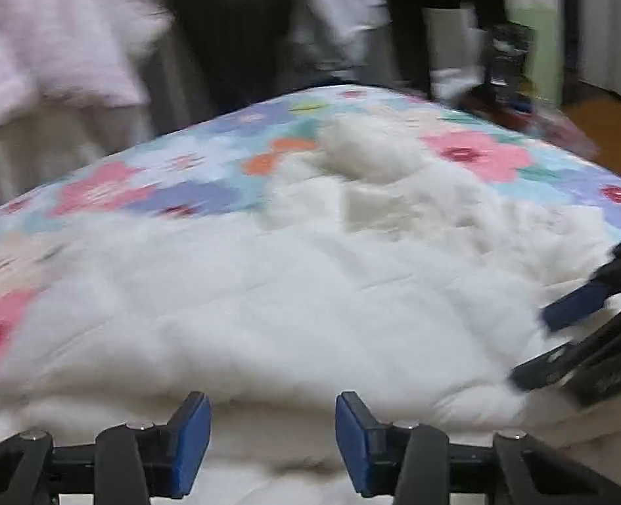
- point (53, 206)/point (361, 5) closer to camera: point (53, 206)
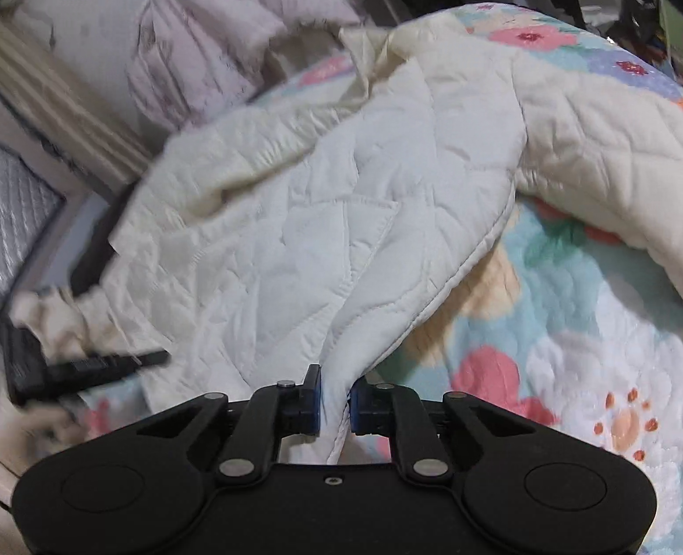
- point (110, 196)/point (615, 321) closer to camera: point (615, 321)
